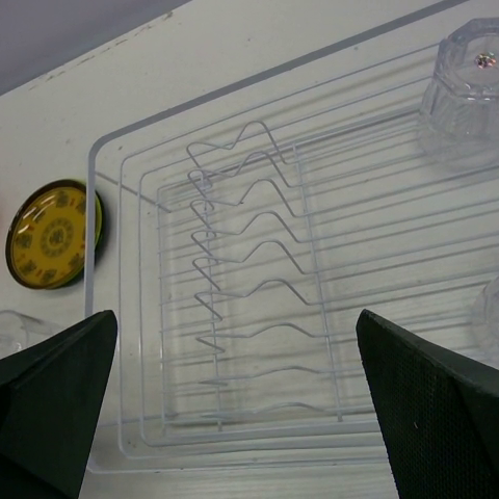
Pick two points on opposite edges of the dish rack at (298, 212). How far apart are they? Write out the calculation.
Real size ≈ 38.9 cm
Edges: (318, 82), (330, 464)
Apparent size = √((330 − 318)² + (464 − 82)²) = 382 px
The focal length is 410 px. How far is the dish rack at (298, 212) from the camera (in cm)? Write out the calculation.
Depth = focal length × real size ÷ apparent size = 410 × 38.9 ÷ 382 = 41.8 cm
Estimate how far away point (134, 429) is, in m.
0.433
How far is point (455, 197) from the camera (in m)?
0.365
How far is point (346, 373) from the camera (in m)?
0.363
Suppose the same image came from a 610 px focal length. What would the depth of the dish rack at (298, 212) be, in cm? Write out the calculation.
Depth = focal length × real size ÷ apparent size = 610 × 38.9 ÷ 382 = 62.1 cm
